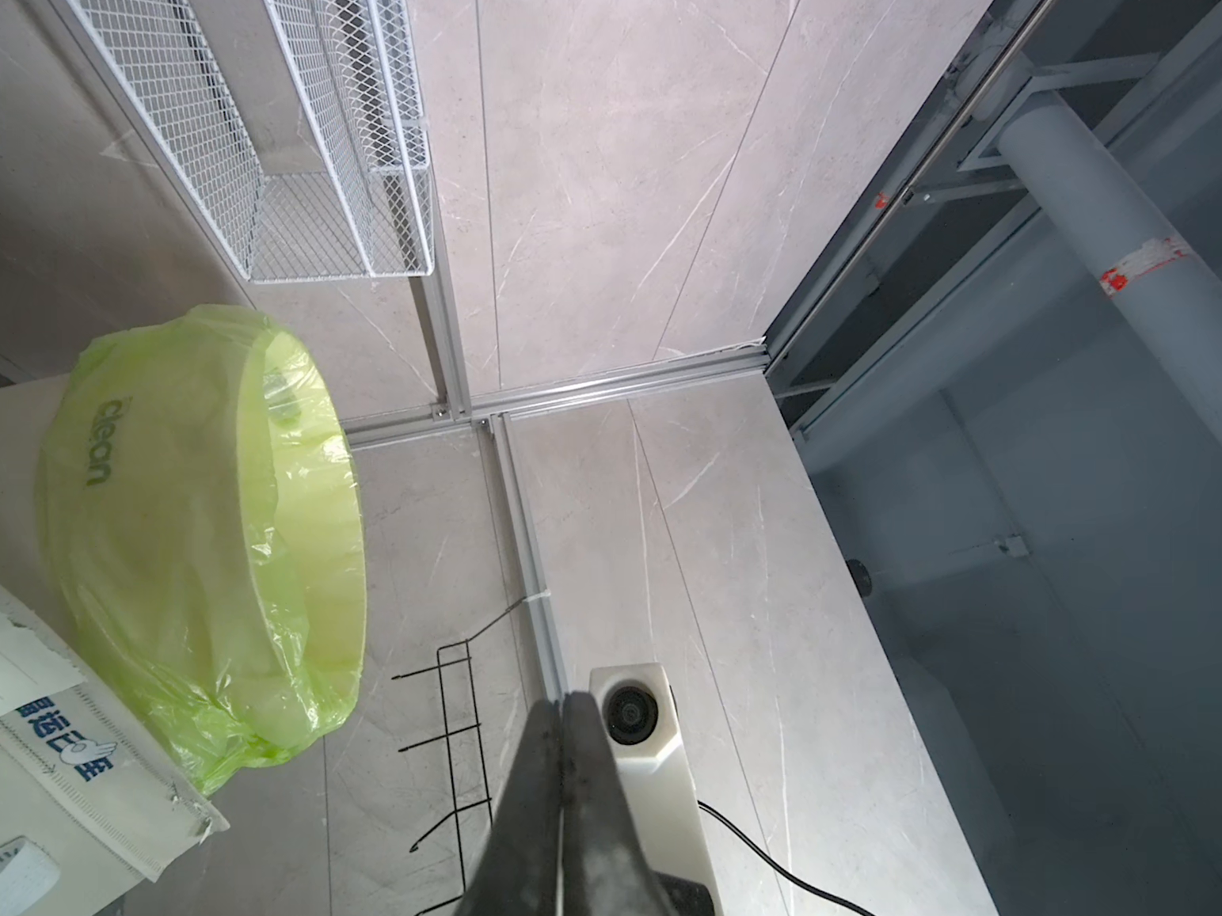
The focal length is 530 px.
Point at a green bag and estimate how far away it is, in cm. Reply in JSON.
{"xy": [196, 487], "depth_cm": 26.7}
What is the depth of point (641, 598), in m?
0.763
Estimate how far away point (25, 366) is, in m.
0.536
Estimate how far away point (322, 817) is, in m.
0.633
